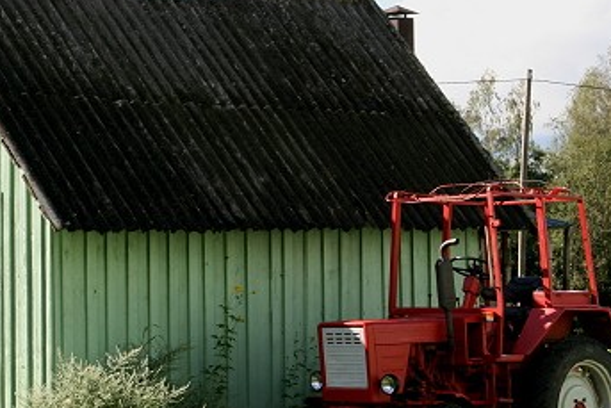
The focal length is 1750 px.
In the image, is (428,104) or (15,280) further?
(428,104)

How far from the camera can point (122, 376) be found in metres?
16.0

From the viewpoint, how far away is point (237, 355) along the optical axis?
1804cm

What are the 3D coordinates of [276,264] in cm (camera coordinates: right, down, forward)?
(-30, 64, 1841)

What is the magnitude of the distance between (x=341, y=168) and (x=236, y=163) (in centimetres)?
147

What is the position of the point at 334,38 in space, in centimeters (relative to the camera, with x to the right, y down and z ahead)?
(35, -206, 2184)

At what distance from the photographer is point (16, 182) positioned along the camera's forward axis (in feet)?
55.7

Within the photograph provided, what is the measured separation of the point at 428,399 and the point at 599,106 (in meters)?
50.4

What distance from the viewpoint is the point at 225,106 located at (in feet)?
62.8

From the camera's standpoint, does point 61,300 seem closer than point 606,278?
Yes

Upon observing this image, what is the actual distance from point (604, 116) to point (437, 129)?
44788 mm

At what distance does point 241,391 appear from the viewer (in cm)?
1804

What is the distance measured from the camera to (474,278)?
657 inches

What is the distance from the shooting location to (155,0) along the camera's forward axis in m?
20.3

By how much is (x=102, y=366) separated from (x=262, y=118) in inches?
154

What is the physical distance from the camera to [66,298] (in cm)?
1663

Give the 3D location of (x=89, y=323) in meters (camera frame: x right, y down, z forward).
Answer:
(-2.07, 1.15, 16.79)

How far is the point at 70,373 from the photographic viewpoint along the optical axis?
16212mm

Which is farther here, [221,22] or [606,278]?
[606,278]

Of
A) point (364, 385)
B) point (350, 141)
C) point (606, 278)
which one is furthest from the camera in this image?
point (606, 278)

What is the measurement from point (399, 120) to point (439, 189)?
1.94 m

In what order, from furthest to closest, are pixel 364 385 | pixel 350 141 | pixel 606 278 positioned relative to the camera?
pixel 606 278, pixel 350 141, pixel 364 385

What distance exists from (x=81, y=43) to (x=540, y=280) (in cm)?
556
